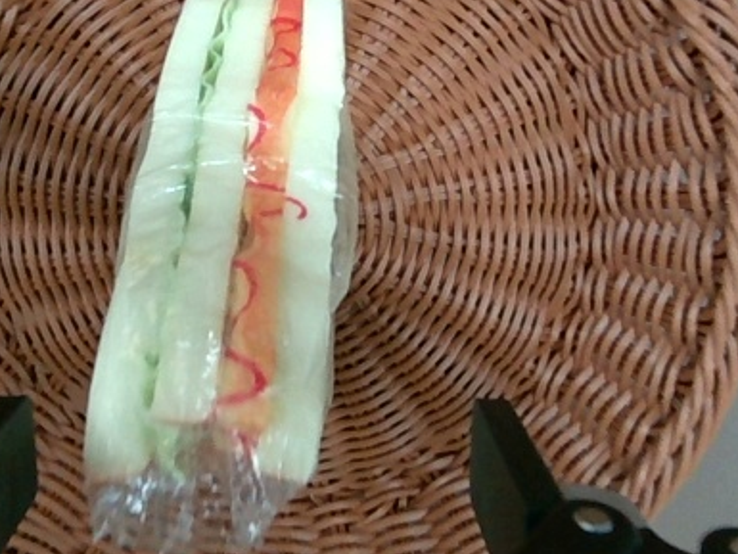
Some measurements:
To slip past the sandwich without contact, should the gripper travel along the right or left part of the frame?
right

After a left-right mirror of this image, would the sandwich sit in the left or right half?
right

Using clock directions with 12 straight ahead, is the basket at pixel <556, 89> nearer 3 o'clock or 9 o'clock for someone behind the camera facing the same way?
3 o'clock

